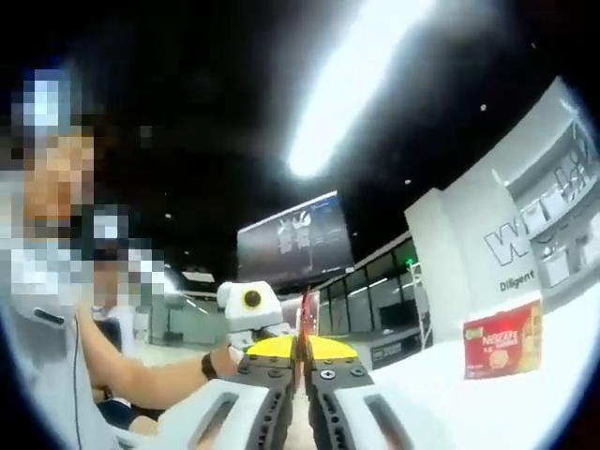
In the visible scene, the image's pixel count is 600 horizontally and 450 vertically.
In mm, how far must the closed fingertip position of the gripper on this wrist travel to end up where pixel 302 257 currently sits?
675

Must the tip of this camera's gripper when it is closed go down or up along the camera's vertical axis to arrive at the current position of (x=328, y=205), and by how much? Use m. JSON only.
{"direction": "up", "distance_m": 0.203}

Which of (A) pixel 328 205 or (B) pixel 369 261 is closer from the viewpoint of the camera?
(A) pixel 328 205

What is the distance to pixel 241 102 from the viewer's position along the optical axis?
1.39 meters

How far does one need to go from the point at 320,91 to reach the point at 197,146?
1.35 meters

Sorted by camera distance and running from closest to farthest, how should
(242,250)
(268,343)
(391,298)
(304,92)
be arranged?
(268,343), (242,250), (304,92), (391,298)

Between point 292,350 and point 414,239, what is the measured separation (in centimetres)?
301.1

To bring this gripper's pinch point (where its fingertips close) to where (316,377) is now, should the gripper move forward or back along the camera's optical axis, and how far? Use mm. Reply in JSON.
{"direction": "back", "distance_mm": 65}

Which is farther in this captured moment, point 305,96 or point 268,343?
point 305,96

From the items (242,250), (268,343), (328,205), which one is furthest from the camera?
(242,250)

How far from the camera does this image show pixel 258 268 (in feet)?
3.01

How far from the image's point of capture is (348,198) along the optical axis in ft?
8.48

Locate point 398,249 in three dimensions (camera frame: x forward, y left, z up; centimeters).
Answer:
(362.2, -195.0, -16.2)

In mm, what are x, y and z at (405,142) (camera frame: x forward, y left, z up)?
(1754, -1142, 1092)

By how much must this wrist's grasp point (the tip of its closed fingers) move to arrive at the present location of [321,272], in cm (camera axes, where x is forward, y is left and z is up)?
(61.3, -6.4, -6.0)

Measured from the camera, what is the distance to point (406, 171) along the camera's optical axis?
2123mm

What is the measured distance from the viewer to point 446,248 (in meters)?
2.08

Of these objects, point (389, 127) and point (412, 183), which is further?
point (412, 183)

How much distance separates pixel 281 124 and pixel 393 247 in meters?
3.15

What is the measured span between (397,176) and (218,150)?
2.15m

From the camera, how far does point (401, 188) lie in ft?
7.92

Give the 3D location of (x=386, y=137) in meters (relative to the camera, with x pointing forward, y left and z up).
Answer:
(1.733, -0.897, 1.095)

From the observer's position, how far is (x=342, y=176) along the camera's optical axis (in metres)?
2.24

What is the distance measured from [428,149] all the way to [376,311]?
334.7 cm

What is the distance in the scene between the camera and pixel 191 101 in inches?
49.95

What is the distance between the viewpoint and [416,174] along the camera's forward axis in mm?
2169

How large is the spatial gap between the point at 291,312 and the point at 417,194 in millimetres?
2601
